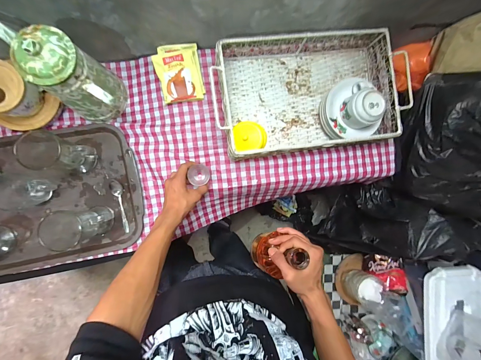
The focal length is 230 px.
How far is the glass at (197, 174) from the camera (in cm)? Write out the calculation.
Endpoints: (196, 163), (196, 188)
Actual size ≈ 5.6 cm
Apparent size = 188 − 163 = 25 px
Depth = focal length × actual size ÷ apparent size = 230 × 5.6 ÷ 25 = 51.5 cm
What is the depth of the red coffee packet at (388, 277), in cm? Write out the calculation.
Endpoints: (362, 268), (403, 268)
Actual size ≈ 16.0 cm
Apparent size = 403 − 362 = 41 px
Depth = focal length × actual size ÷ apparent size = 230 × 16.0 ÷ 41 = 89.8 cm
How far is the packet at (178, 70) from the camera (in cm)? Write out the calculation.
Endpoints: (171, 44), (182, 102)
Actual size ≈ 13.8 cm
Apparent size = √((182 − 171)² + (102 − 44)²) = 59 px
Depth = focal length × actual size ÷ apparent size = 230 × 13.8 ÷ 59 = 53.8 cm
